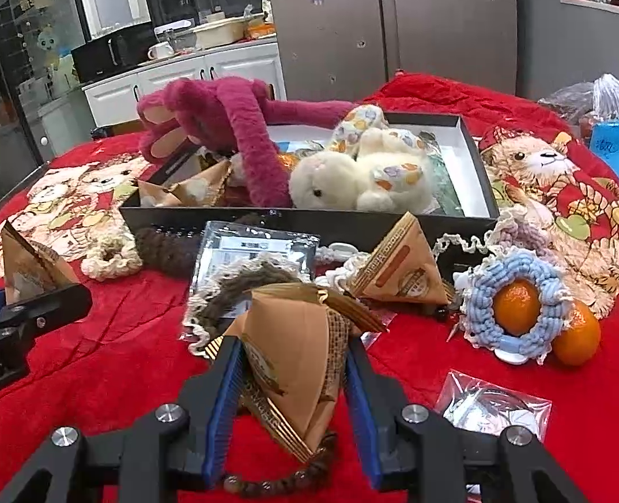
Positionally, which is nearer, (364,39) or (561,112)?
(561,112)

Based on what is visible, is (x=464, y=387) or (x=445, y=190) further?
(x=445, y=190)

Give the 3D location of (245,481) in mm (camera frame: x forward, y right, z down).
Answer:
(136, -28, 106)

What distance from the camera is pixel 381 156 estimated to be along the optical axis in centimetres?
23.9

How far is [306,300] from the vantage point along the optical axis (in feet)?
0.379

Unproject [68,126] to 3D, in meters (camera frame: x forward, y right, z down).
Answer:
(1.782, -1.528, -0.805)

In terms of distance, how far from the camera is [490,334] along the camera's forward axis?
0.177 m

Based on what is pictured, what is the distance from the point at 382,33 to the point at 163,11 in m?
1.648

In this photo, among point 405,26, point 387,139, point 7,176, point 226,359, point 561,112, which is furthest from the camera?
point 7,176

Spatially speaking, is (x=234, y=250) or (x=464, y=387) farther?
(x=234, y=250)

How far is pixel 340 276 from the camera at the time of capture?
212 millimetres

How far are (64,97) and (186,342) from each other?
2374 mm

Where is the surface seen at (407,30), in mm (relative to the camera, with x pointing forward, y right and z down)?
(1031, 351, -768)

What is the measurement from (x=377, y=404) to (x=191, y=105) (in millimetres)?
293

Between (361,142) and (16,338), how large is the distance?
24.7cm

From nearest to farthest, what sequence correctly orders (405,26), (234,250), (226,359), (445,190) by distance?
(226,359), (234,250), (445,190), (405,26)

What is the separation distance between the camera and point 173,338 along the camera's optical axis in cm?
21.6

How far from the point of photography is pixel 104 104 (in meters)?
1.749

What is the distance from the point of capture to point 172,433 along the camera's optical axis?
6.7 cm

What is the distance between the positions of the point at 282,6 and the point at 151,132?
0.987m

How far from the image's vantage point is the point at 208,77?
5.330 feet

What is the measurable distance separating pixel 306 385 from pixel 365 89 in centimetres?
130.1

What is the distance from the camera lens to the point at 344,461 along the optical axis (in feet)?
0.473
